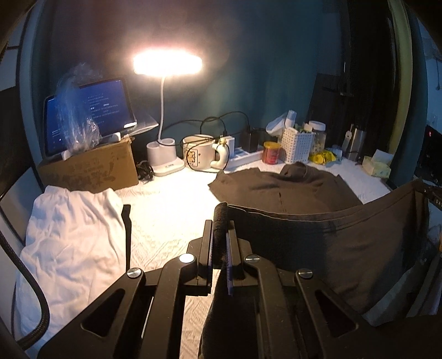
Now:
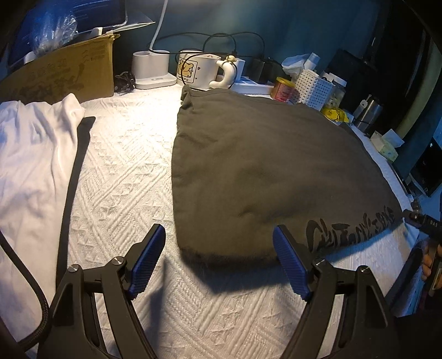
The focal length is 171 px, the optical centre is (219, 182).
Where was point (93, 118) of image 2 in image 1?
[129, 205]
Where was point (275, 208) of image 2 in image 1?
hidden
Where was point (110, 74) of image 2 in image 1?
[134, 168]
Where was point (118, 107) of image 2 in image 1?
[145, 195]
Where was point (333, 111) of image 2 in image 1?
[319, 156]
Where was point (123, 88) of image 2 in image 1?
[145, 177]
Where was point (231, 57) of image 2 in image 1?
[222, 140]
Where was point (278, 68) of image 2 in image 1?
[264, 133]
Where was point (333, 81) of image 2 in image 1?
[312, 129]
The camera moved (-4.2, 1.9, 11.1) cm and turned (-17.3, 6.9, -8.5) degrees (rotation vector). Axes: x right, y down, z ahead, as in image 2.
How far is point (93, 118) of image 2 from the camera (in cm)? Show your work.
Match in image 1: (129, 205)
Lens distortion: too large to triangulate
Depth by eye ≈ 19.6 cm
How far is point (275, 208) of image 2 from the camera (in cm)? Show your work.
Match in image 1: hidden, so can't triangulate
Depth by eye ≈ 15.9 cm
